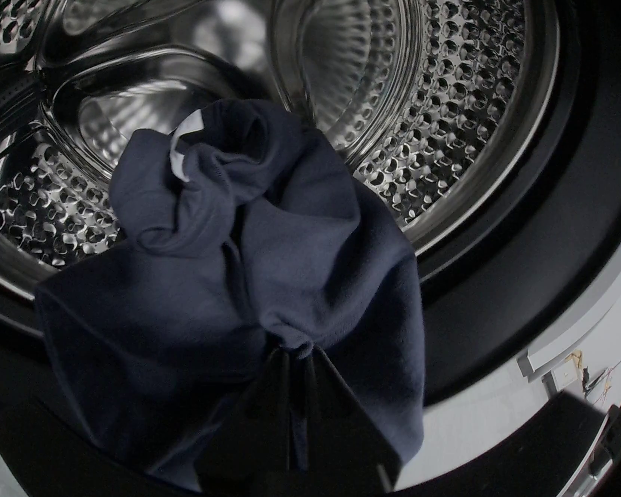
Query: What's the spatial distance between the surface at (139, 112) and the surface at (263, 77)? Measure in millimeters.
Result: 149 mm
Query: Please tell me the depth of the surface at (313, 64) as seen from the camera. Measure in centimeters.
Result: 17.1 cm
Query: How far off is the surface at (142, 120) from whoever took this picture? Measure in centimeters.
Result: 14.7 cm
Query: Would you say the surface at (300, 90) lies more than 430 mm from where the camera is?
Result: No
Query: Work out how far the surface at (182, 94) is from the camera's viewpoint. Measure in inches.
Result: 5.8 in
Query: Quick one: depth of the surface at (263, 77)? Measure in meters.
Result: 0.162 m
